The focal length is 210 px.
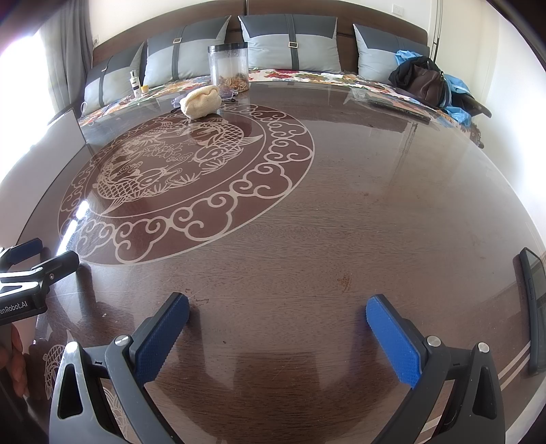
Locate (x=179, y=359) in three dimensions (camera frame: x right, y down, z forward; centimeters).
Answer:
(-5.4, 7.0, 9.3)

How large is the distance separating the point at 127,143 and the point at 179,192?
20.5 cm

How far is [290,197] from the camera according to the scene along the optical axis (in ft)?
0.55

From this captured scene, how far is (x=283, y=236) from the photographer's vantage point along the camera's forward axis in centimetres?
14.5

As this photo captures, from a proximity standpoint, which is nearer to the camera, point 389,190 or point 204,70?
point 389,190

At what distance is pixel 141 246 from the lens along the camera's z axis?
0.455 ft

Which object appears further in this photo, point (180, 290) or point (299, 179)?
point (299, 179)

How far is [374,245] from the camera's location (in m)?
0.14

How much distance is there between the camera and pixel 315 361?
0.314 ft

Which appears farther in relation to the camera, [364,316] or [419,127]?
[419,127]

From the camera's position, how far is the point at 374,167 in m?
0.20

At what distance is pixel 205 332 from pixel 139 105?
62.8 centimetres

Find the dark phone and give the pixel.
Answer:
(532, 307)

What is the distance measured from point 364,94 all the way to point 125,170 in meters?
0.48

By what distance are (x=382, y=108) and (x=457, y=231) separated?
13.21 inches

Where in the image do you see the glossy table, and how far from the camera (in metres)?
(341, 212), 0.159 metres

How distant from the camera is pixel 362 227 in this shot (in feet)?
0.49

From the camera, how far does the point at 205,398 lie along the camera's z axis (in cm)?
8.1

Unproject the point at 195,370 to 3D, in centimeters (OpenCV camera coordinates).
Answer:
(-4.4, 7.3, 9.1)
